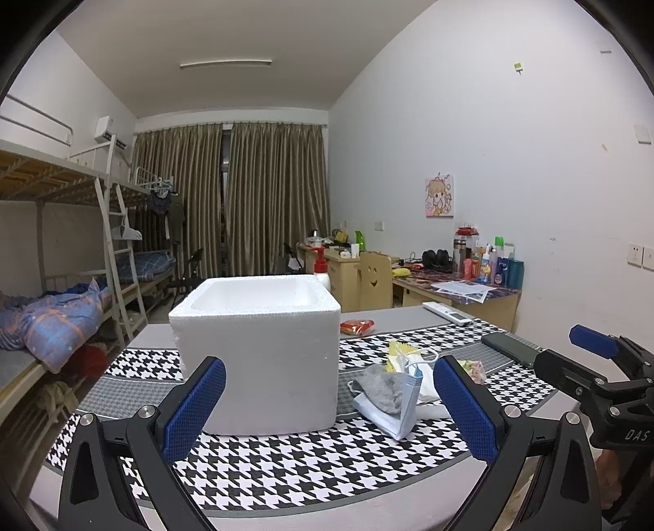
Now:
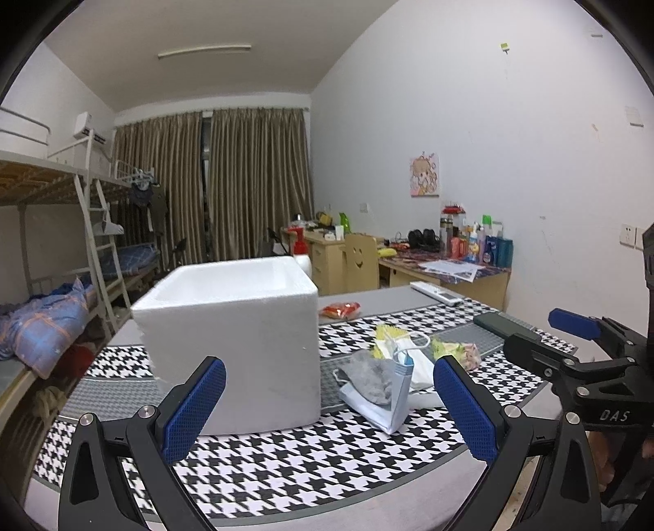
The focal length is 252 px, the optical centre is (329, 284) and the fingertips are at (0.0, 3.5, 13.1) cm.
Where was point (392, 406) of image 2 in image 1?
[402, 414]
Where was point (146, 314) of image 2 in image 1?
[183, 321]
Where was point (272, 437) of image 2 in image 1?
[290, 439]
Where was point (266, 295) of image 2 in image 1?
[294, 309]
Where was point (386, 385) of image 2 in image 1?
[396, 396]
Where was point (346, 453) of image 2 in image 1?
[358, 455]
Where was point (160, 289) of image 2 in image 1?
[193, 298]
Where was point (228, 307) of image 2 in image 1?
[259, 319]
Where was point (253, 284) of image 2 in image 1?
[278, 298]
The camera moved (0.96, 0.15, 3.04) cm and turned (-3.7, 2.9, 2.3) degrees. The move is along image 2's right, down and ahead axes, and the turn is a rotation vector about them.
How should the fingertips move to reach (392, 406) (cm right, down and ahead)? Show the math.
Match in image 1: (402, 414)
Lens distortion: too large to triangulate
Estimated depth ~ 23.1 cm
Right of the camera ~ 6.5 cm
Down from the camera ~ 12.5 cm
Offset = (right, down, depth) - fingertips = (6.5, 12.5, 23.1) - (0.0, 3.5, 13.1) = (6.5, 9.0, 10.0) cm
Would closing now pinch that exact spot? no
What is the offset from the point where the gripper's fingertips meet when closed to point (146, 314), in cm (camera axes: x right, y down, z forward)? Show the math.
Match in image 1: (183, 321)
Lens distortion: too large to triangulate
Estimated depth ~ 17.7 cm
Right of the camera ~ -16.0 cm
Down from the camera ~ 2.6 cm
Offset = (right, down, depth) - fingertips = (-16.0, 2.6, 17.7) - (0.0, 3.5, 13.1) = (-16.0, -0.9, 4.6) cm
Would closing now pinch that exact spot? no
